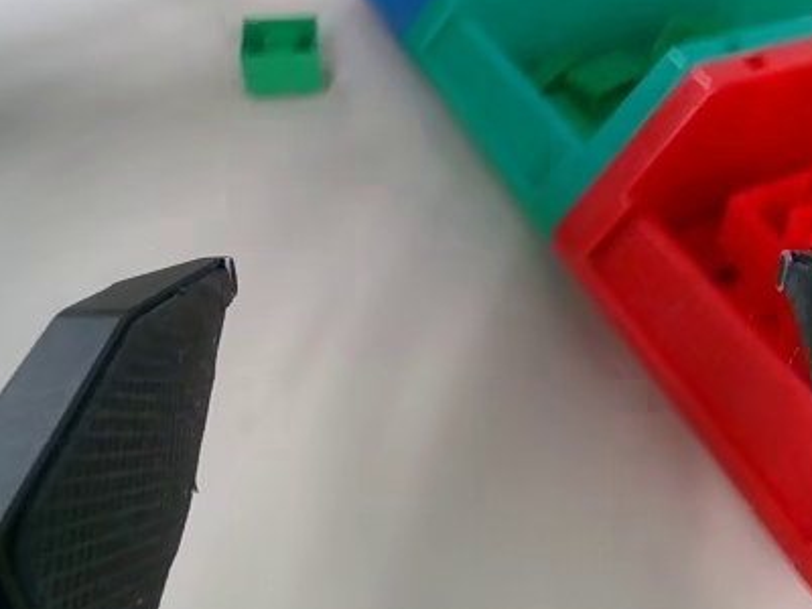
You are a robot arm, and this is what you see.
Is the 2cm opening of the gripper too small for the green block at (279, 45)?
yes
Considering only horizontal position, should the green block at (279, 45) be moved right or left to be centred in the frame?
right
